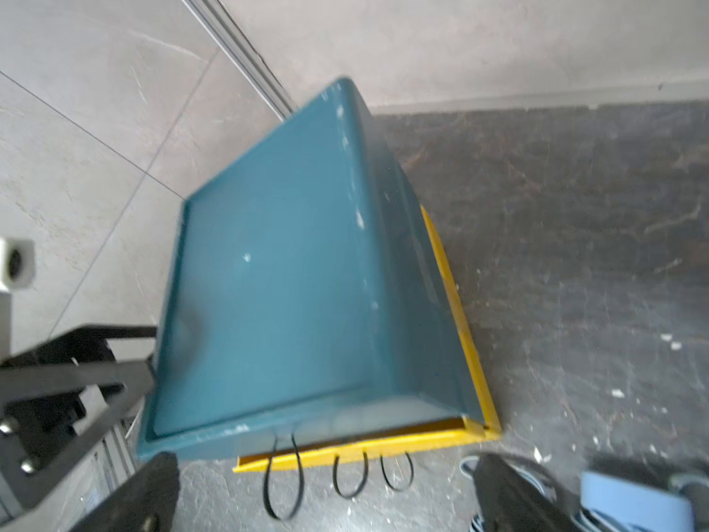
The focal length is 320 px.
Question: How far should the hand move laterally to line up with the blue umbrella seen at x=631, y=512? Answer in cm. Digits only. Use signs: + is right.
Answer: 19.0

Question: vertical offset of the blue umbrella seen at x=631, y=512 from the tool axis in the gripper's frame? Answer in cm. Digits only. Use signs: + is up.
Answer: -12.8

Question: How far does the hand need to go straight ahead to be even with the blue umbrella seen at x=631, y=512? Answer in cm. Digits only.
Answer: 6.4

